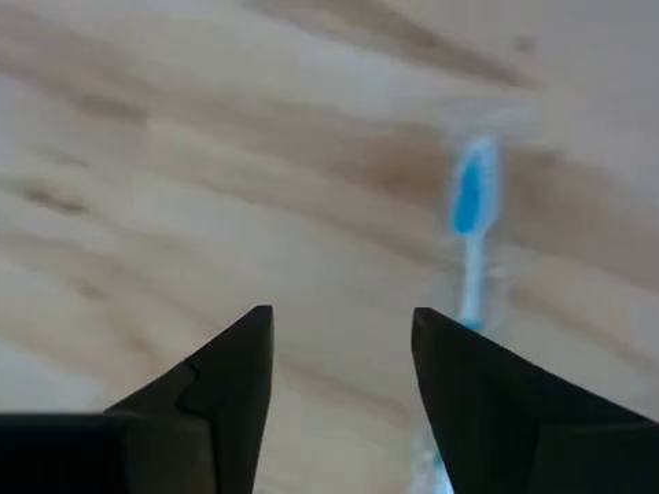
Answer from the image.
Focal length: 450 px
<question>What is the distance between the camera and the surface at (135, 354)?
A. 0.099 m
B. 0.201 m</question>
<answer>B. 0.201 m</answer>
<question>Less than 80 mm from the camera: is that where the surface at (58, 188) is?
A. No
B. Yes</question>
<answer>A. No</answer>
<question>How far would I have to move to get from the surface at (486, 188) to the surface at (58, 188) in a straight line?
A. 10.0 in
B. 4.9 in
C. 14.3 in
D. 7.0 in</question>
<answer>D. 7.0 in</answer>
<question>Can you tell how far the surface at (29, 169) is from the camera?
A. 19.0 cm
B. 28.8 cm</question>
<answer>A. 19.0 cm</answer>
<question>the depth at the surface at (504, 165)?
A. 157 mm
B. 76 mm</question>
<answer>A. 157 mm</answer>
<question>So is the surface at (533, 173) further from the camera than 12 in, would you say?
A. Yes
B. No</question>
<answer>B. No</answer>
